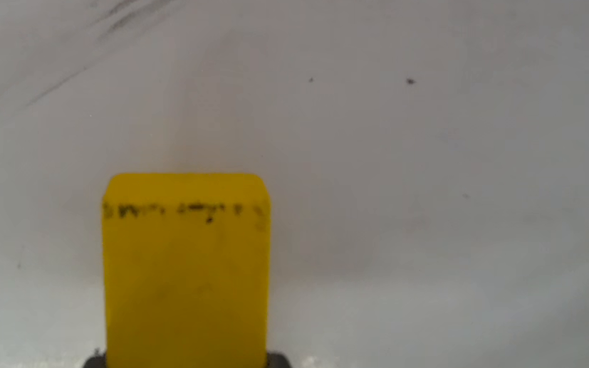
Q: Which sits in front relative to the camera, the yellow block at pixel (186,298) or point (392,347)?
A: The yellow block at pixel (186,298).
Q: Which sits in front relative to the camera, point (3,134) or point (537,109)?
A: Point (3,134).
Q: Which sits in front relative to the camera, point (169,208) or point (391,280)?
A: Point (169,208).
